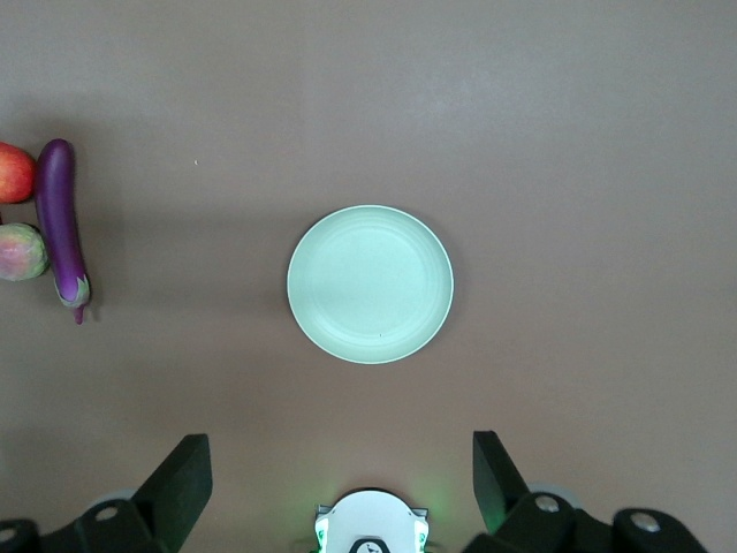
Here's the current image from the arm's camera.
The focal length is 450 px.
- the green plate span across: 0.23 m.
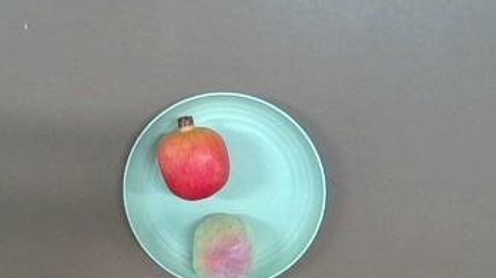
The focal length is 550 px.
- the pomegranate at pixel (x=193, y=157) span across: 0.08 m.
